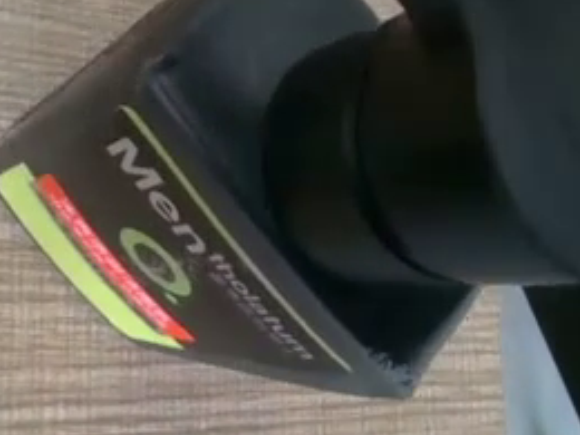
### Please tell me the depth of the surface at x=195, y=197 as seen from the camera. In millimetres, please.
about 102 mm

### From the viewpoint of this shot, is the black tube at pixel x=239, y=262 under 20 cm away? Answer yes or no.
yes

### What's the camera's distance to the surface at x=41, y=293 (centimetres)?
about 17.4 cm

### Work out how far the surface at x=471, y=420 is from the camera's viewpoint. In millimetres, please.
about 247 mm

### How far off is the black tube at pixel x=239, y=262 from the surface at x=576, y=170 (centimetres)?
about 4.7 cm

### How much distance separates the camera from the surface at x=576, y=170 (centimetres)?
about 7.6 cm

